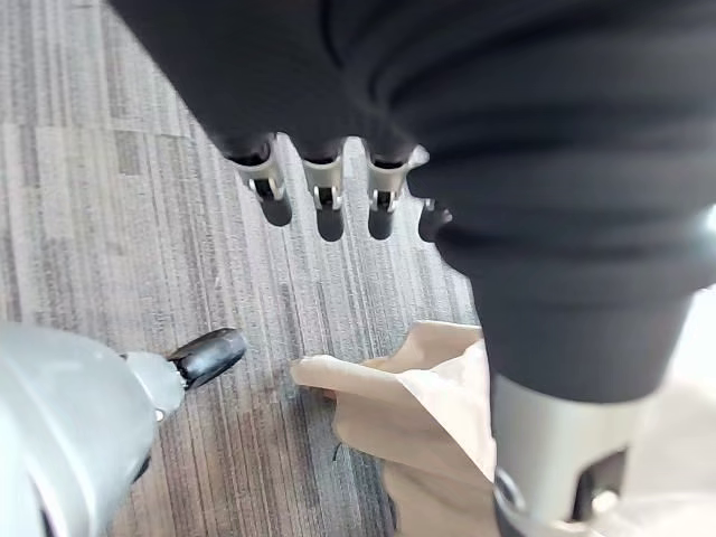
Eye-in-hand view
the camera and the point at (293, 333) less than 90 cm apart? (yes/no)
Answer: yes
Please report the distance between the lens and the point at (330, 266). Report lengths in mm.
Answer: 701 mm
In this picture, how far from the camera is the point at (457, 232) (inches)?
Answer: 2.6 in
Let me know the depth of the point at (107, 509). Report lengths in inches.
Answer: 7.9 in
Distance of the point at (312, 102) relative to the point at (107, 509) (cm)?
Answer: 26.1 cm
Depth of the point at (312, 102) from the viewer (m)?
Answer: 0.072 m
